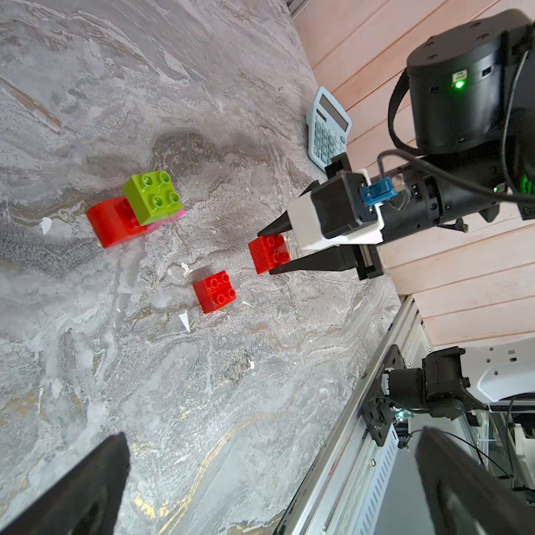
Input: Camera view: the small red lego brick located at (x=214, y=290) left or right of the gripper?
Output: Left
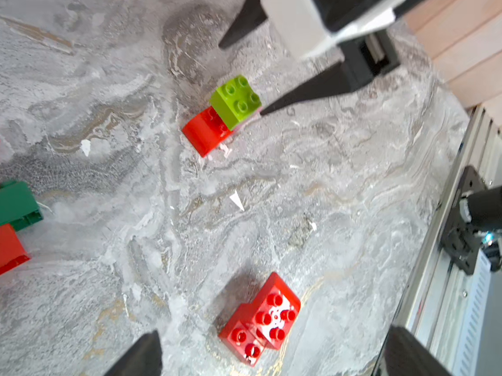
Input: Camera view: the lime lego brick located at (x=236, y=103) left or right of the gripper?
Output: Left
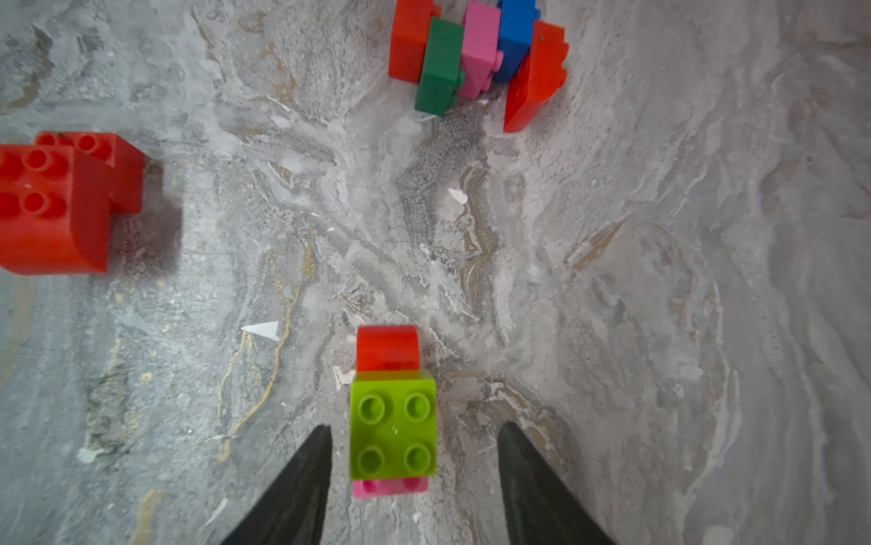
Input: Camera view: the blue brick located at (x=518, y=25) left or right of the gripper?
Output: Right
